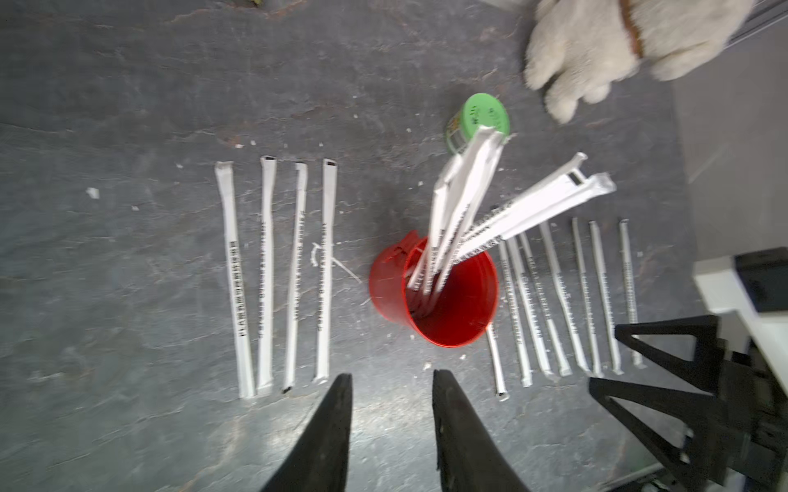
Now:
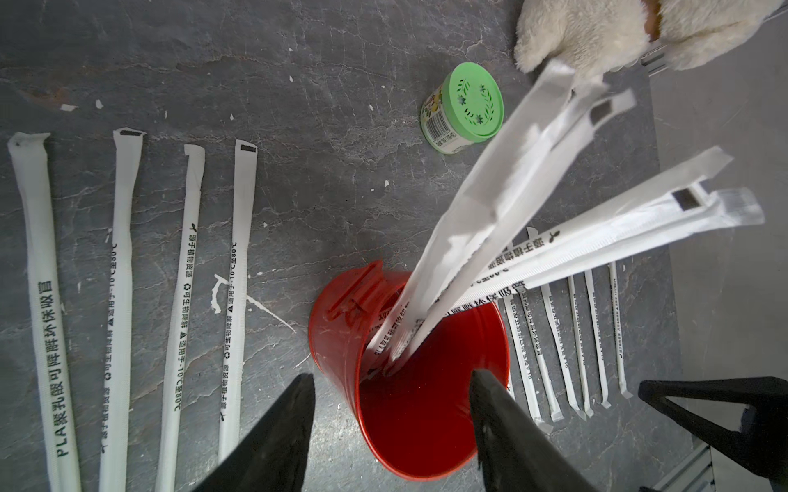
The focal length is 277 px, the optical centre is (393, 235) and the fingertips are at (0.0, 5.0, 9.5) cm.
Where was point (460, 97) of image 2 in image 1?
[472, 119]
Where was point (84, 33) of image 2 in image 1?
[245, 103]
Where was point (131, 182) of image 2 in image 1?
[271, 186]
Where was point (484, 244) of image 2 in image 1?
[463, 216]
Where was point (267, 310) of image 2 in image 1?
[343, 267]
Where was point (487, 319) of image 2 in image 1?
[484, 267]
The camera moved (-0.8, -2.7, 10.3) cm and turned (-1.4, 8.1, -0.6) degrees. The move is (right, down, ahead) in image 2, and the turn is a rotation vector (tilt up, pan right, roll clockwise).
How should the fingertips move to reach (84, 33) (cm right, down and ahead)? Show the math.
In image 1: (245, 103)
Lens distortion: small
With the camera's turn undone = (245, 103) rotated by (1.4, -8.1, 0.6) degrees = (189, 80)
Parallax in x = 189 - 84 = 105 px
Pixels from centre = 189 - 393 = -204 px
Depth = (focal length × move right - pixels from centre × move ahead) / parallax = (277 × (-0.8) - (-204) × 10.3) / 105 = (-221.6 - (-2101.2)) / 105 = 1879.6 / 105 = 17.9 cm
Right of the camera ≈ -20.1 cm
Down from the camera ≈ -12.3 cm
Offset = (right, down, depth) - fingertips = (-20.1, -12.3, 17.9) - (0.0, 5.0, 9.5) = (-20.1, -17.3, 8.4) cm
Between the fingers? no
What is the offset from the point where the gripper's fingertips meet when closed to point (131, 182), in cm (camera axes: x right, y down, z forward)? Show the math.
In image 1: (271, 186)
Lens distortion: small
With the camera's turn undone = (271, 186) rotated by (1.4, -8.1, 0.6) degrees = (221, 173)
Parallax in x = 221 - 131 = 90 px
Pixels from centre = 221 - 393 = -172 px
Depth = (focal length × move right - pixels from centre × move ahead) / parallax = (277 × (-0.8) - (-172) × 10.3) / 90 = (-221.6 - (-1771.6)) / 90 = 1550 / 90 = 17.2 cm
Right of the camera ≈ -16.3 cm
Down from the camera ≈ -3.1 cm
Offset = (right, down, depth) - fingertips = (-16.3, -3.1, 17.2) - (0.0, 5.0, 9.5) = (-16.3, -8.1, 7.7) cm
Between the fingers? no
